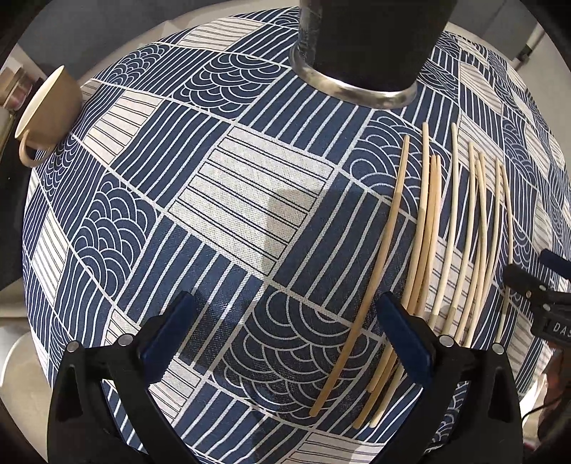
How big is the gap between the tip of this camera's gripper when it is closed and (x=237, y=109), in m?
0.127

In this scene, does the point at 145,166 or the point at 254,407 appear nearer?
the point at 254,407

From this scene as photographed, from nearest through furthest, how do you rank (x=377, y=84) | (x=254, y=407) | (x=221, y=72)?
(x=254, y=407)
(x=377, y=84)
(x=221, y=72)

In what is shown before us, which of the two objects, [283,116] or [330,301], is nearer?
[330,301]

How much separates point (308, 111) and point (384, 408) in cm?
20.6

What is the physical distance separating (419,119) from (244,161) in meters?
0.142

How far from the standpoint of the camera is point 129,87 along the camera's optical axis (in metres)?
0.145

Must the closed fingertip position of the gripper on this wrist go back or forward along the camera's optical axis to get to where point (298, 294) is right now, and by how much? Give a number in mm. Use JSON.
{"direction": "back", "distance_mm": 18}

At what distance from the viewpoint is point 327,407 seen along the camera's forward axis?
0.099 meters

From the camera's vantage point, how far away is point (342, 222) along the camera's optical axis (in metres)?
0.119

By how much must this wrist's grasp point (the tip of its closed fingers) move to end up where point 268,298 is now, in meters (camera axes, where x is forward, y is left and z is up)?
(-0.018, 0.008, 0.000)

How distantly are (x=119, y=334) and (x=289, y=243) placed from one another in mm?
132

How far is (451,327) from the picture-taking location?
10.6 cm

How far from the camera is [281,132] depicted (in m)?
0.131

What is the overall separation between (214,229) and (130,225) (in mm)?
63

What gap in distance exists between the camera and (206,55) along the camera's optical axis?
0.492 ft

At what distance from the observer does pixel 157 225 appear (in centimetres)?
11.9

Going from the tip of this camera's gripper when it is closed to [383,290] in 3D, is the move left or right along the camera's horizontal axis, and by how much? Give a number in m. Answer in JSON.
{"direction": "right", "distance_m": 0.056}

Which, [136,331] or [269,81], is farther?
[269,81]

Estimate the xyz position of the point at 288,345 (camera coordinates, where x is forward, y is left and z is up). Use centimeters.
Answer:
(10.7, -0.2, -6.0)

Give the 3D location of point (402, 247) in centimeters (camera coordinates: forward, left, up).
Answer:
(11.7, -7.0, -0.9)

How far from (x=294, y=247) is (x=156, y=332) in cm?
8.0

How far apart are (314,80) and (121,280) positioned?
0.642ft

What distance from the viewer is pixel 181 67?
148 millimetres

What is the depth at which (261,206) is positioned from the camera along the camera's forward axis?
0.121 metres

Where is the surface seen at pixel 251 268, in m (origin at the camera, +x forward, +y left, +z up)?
(0.115, 0.017, -0.019)

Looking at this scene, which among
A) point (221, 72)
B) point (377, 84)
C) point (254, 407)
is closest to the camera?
point (254, 407)
